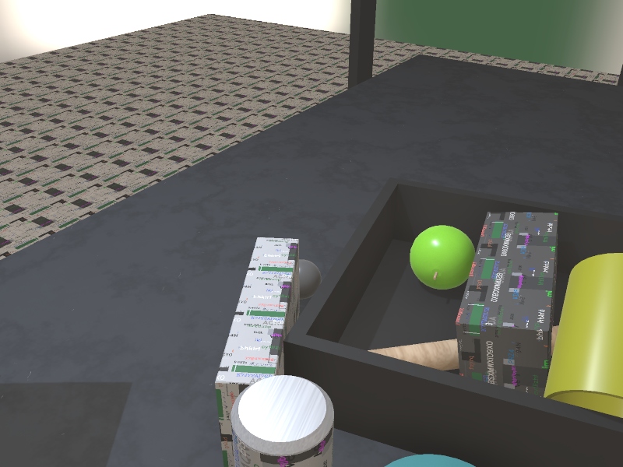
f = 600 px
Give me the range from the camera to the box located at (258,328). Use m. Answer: 0.435 meters
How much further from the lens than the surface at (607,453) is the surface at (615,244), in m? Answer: 0.227 meters
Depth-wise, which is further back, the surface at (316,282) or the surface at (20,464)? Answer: the surface at (316,282)
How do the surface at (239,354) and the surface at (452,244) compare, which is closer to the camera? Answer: the surface at (239,354)
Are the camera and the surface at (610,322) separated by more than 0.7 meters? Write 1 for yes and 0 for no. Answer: 0
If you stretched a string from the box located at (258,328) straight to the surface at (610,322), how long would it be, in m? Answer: 0.239 meters
